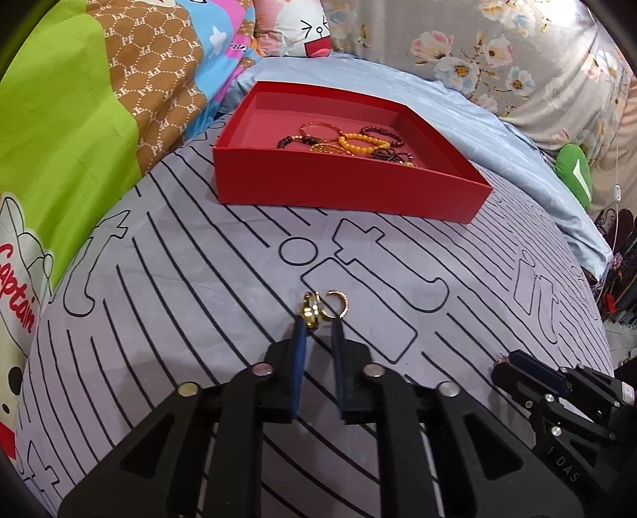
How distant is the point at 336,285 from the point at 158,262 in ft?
0.380

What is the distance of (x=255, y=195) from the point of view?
0.571ft

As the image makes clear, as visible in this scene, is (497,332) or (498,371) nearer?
(498,371)

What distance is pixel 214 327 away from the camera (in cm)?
11.9

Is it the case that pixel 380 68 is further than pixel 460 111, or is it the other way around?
pixel 380 68

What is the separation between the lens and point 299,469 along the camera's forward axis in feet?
0.269

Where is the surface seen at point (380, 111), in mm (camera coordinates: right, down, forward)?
(100, -239, 335)

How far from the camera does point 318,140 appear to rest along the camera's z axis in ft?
0.881

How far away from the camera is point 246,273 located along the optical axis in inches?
5.60

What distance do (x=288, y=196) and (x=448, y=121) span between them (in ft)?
1.443

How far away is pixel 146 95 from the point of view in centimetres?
15.9

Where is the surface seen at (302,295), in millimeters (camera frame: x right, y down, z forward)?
(-9, 21, 140)

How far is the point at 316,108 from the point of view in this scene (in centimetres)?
32.6

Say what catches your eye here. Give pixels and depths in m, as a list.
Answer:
- striped sheet [191, 279]: 0.132 m
- red box [346, 187]: 0.176 m

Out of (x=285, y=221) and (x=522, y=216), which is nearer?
(x=285, y=221)

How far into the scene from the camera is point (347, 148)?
0.867 ft

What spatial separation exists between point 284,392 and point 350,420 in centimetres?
2.3

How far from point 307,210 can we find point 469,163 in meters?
0.183
